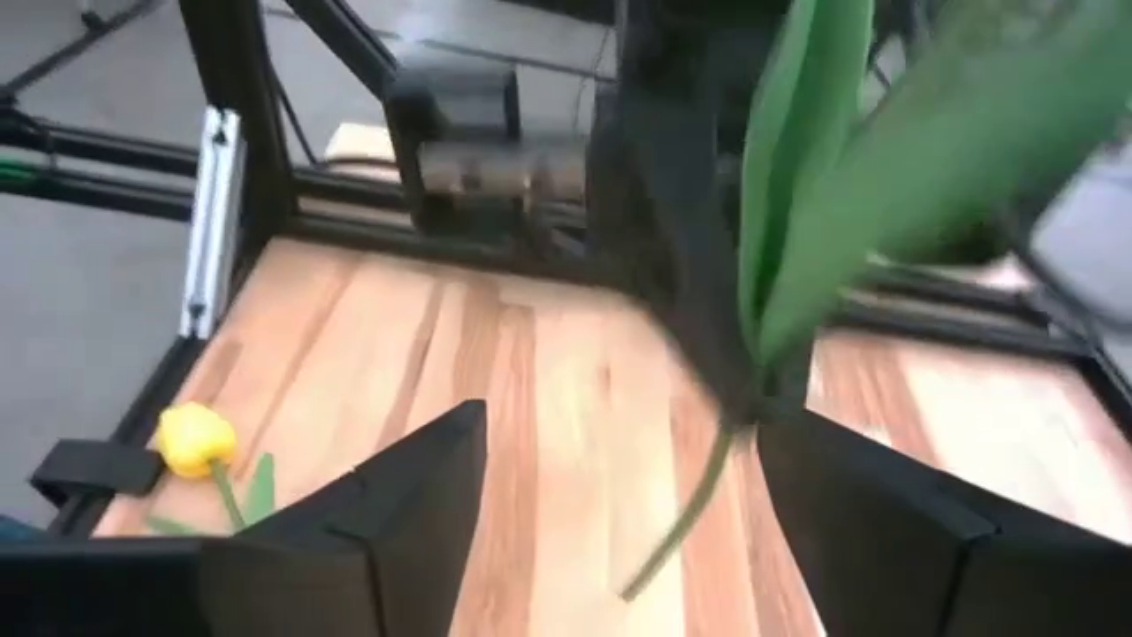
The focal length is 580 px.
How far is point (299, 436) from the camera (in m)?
0.350
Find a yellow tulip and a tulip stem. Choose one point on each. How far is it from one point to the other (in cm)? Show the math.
Yellow tulip: pixel (195, 432), depth ≈ 31.1 cm
Tulip stem: pixel (221, 480), depth ≈ 31.7 cm
Gap in the image plane ≈ 3.0 cm
Depth gap = 31.7 - 31.1 = 0.6 cm
Straight-line distance = sqrt(gap in the image plane^2 + depth gap^2) = sqrt(3.0^2 + 0.6^2) = 3.1 cm
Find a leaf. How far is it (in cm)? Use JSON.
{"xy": [260, 489], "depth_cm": 32.0}
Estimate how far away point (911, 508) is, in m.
0.066
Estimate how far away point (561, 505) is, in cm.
35.2
